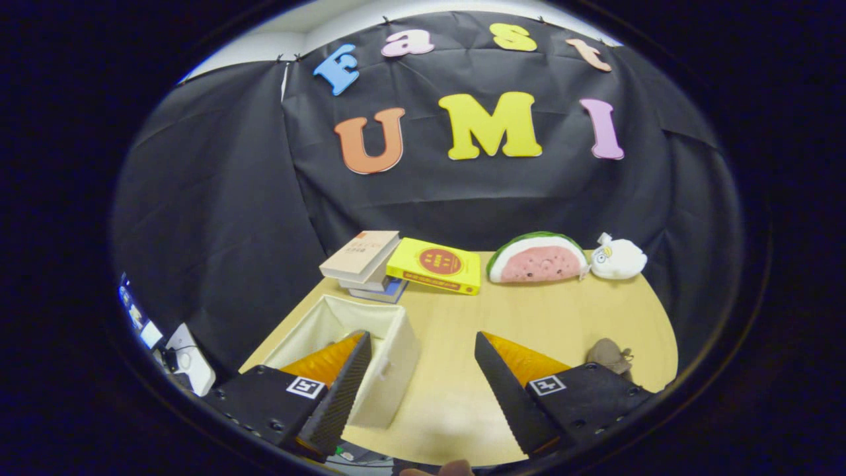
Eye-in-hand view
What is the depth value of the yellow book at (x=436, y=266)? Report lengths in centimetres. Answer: 61.3cm
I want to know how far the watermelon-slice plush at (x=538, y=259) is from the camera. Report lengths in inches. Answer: 20.7in
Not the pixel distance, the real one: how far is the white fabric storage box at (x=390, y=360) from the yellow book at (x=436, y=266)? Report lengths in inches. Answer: 14.7in
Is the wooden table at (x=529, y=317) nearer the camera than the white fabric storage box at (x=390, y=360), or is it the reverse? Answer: the white fabric storage box
